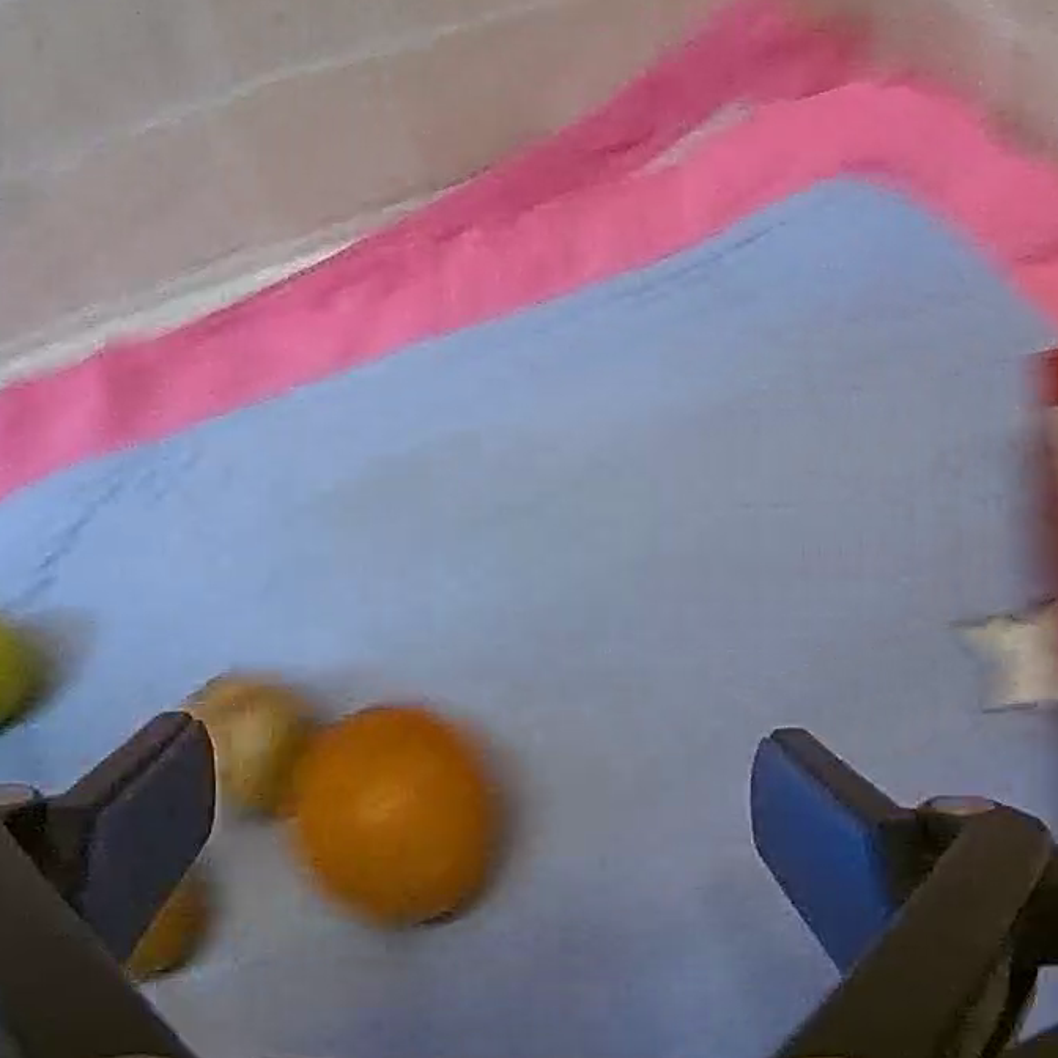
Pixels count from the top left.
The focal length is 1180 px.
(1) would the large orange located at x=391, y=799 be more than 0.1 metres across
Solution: No.
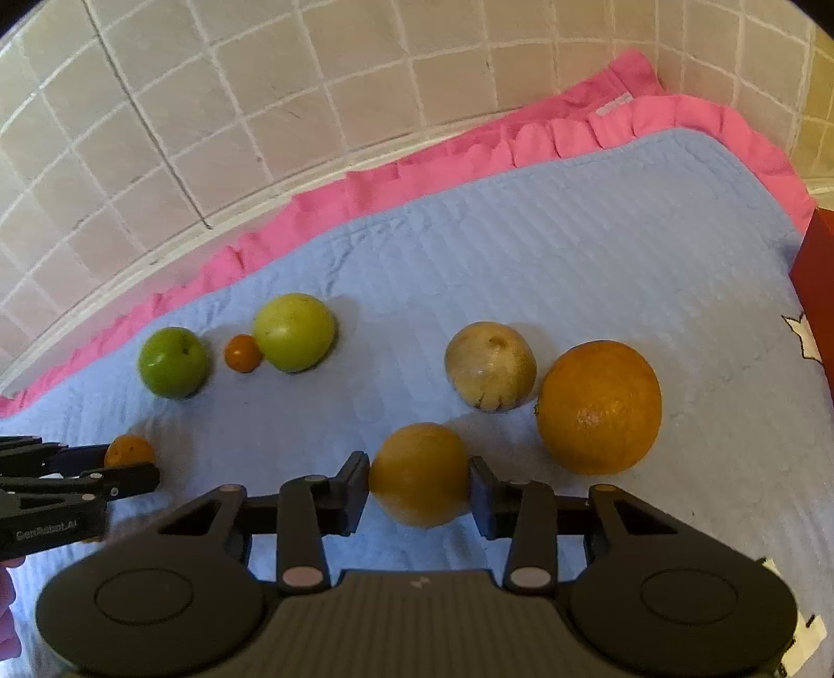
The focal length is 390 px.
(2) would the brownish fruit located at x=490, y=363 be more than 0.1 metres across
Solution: No.
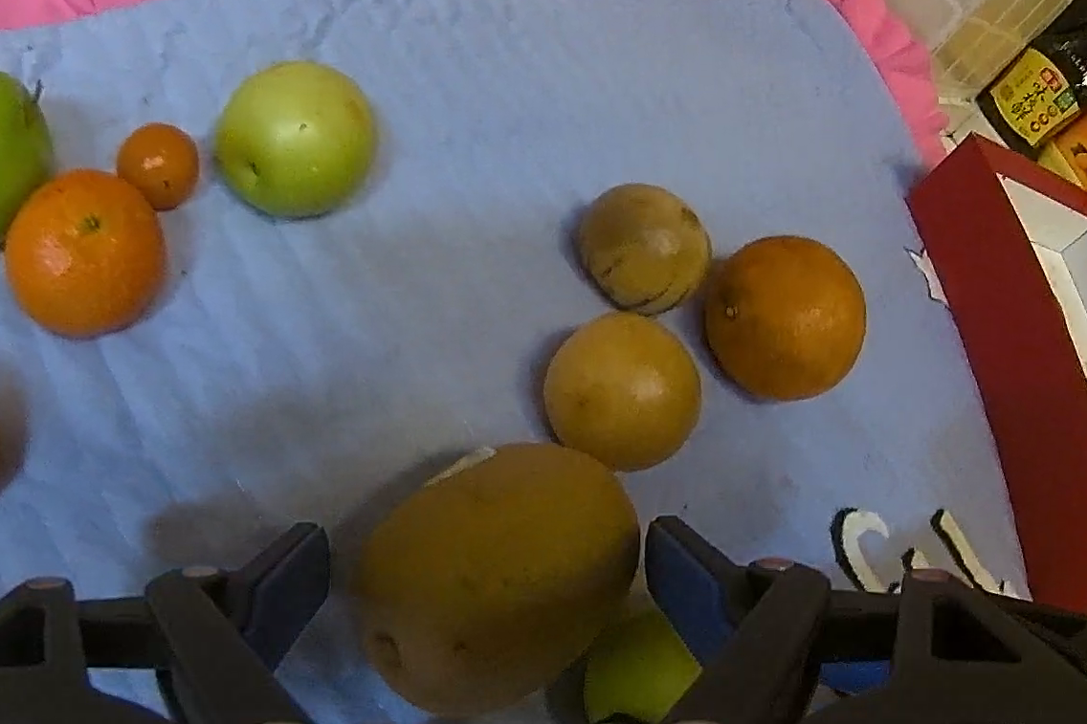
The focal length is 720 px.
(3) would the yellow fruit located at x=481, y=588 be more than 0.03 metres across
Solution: Yes.
